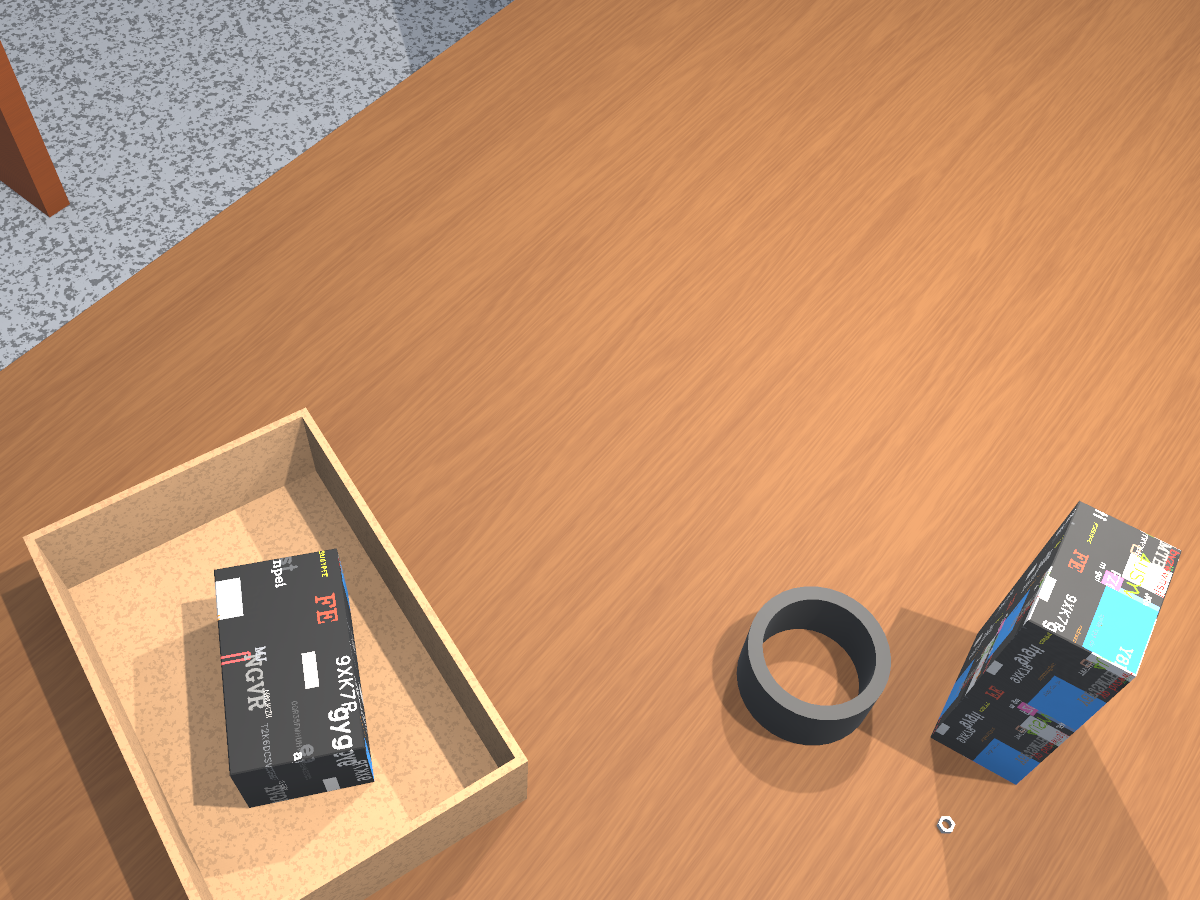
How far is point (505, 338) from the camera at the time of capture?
99.7cm

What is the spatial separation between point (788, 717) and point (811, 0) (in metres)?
0.80

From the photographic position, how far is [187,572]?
2.830 ft

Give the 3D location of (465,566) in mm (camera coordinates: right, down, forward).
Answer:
(-97, 84, 882)

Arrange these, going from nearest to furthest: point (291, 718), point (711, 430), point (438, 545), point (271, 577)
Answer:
1. point (291, 718)
2. point (271, 577)
3. point (438, 545)
4. point (711, 430)

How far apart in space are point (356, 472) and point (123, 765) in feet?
0.85

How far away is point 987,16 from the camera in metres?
1.26

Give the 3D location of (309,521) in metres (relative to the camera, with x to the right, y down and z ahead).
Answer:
(-0.212, 0.052, 0.891)

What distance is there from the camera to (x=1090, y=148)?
116.4cm

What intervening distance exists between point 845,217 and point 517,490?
0.41 meters

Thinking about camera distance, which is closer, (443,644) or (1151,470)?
(443,644)

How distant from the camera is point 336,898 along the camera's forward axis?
71.8cm

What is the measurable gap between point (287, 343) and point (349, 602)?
24.1 centimetres

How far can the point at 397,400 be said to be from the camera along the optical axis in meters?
0.96

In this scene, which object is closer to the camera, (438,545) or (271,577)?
(271,577)

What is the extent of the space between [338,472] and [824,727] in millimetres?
366

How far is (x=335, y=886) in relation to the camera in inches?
27.53

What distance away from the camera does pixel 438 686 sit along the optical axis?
32.60 inches

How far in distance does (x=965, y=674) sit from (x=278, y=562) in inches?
18.25

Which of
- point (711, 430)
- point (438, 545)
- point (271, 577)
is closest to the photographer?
point (271, 577)

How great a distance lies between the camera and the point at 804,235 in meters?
1.08

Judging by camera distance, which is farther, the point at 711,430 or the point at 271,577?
the point at 711,430

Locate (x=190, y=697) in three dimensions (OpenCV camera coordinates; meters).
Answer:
(-0.273, 0.165, 0.813)
